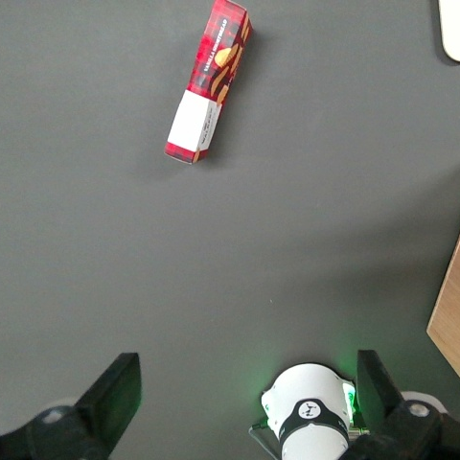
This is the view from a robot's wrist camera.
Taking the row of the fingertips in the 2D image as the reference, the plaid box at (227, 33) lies above it.
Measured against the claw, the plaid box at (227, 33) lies left.
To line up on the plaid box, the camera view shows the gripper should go up.
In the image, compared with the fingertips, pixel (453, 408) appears lower.
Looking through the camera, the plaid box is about 47.5 cm away.
